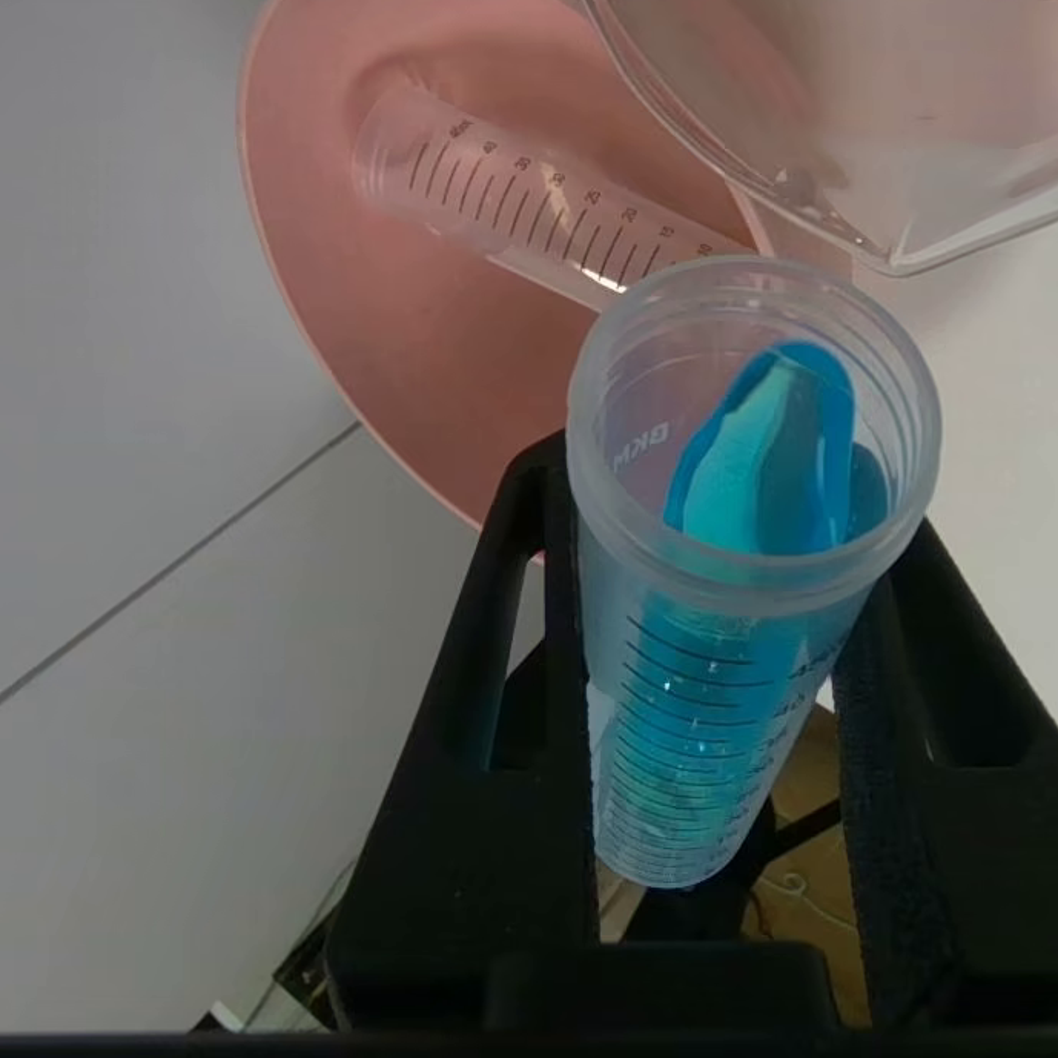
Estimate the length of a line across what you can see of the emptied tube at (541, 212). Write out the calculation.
Actual size ≈ 3.0 cm
Edge pixels: (513, 273), (569, 154)
Size in pixels = √((569 − 513)² + (273 − 154)²) = 132 px
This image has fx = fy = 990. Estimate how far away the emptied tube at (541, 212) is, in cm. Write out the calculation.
Distance = focal length × actual size / size in pixels = 990 × 3.0 / 132 = 22.5 cm
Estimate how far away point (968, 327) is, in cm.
24.2
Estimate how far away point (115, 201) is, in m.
0.284
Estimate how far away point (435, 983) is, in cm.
6.5
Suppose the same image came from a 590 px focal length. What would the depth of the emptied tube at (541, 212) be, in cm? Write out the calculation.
Distance = focal length × actual size / size in pixels = 590 × 3.0 / 132 = 13.4 cm
